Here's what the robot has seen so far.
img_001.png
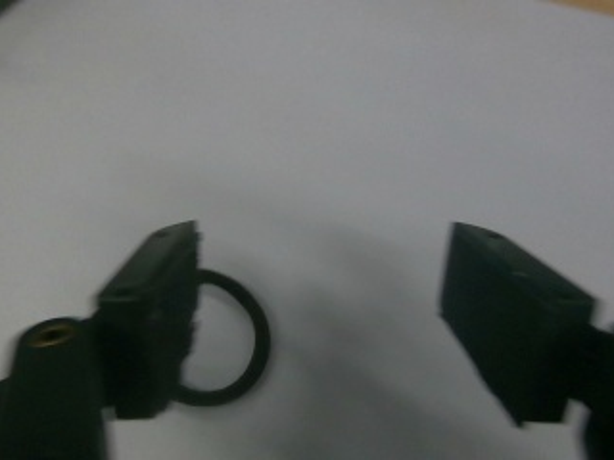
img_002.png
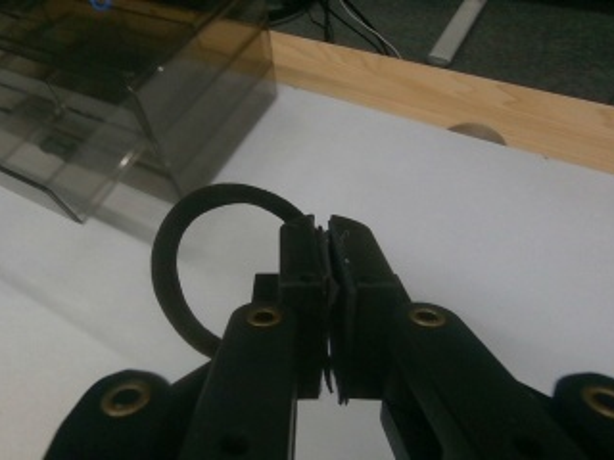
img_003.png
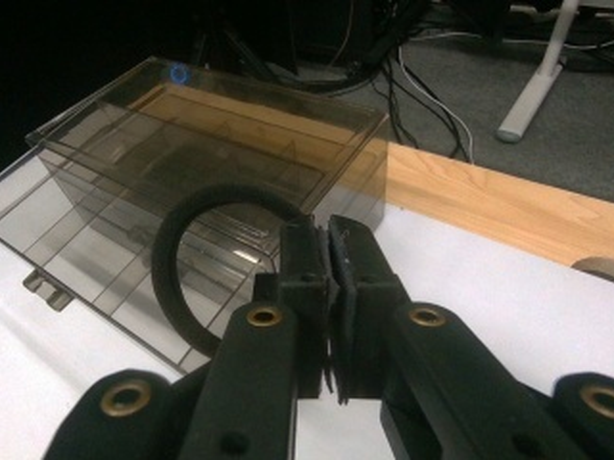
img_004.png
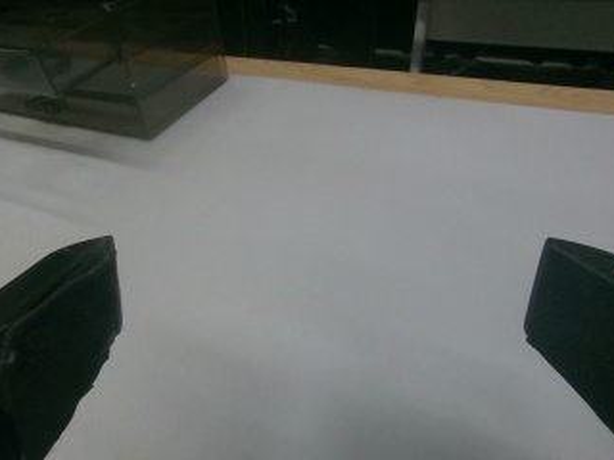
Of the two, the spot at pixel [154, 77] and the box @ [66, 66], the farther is the spot at pixel [154, 77].
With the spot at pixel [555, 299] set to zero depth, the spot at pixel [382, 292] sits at 0.135 m.
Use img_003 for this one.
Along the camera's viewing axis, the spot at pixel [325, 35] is 1.610 m out.
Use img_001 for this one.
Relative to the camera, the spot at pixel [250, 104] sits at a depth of 0.204 m.
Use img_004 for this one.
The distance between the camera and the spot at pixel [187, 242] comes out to 0.254 m.
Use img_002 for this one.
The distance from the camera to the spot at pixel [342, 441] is 0.213 m.
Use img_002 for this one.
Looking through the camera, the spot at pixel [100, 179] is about 0.213 m away.
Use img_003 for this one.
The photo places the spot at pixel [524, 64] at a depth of 1.602 m.
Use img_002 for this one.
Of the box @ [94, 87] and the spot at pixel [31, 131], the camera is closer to the box @ [94, 87].
